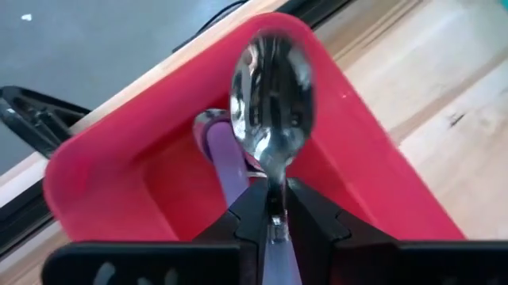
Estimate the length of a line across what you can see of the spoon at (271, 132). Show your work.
Real size ≈ 7.7 cm
Endpoints: (271, 32), (271, 241)
Apparent size = 241 - 32 = 209 px
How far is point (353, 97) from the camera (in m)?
0.11
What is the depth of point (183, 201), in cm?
16.1
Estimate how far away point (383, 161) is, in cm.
11.5
